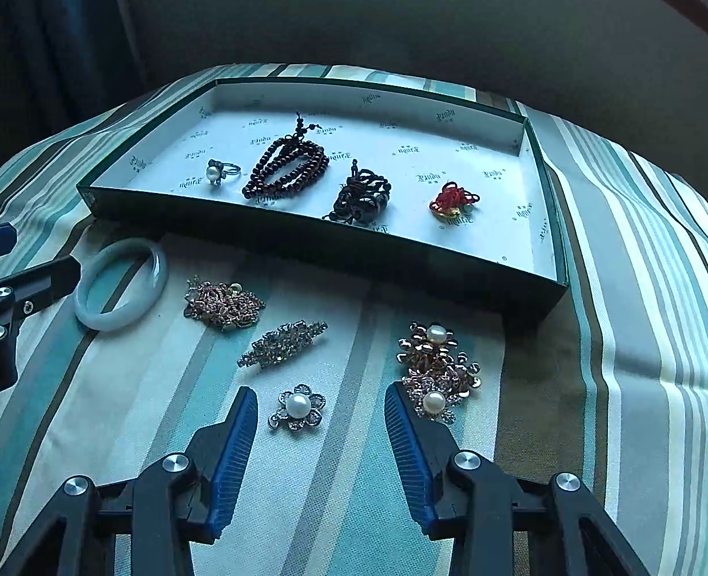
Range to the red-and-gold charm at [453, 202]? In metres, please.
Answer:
Looks like 0.220 metres.
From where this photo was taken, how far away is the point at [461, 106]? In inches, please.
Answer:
Maybe 11.4 inches.
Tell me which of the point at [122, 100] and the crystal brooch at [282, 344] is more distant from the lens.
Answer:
My answer is the point at [122, 100].
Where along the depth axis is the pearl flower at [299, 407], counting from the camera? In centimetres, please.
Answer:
Its depth is about 14.0 centimetres.
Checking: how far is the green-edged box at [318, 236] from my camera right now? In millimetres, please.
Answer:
The green-edged box at [318, 236] sits about 176 millimetres away.
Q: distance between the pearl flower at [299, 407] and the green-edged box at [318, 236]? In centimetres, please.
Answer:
Around 8.4 centimetres.
